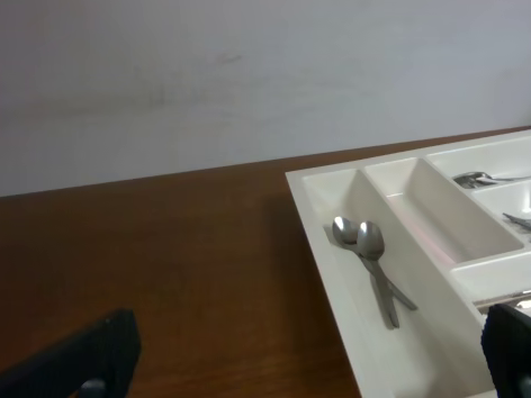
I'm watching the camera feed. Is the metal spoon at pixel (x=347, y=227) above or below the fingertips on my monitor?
above

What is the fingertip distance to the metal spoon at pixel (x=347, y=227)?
12.1 inches

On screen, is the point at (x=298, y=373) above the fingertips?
no

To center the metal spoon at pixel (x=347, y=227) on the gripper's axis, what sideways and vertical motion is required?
1.4 inches to the right, 5.3 inches down

